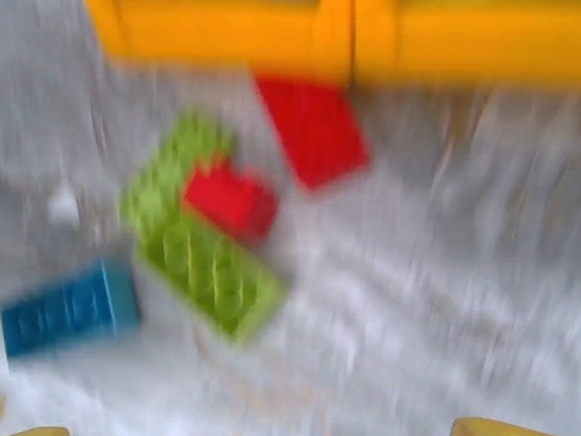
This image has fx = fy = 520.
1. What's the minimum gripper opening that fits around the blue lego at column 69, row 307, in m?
0.031 m
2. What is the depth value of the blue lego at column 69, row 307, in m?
0.241 m
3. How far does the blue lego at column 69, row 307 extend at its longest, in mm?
68 mm
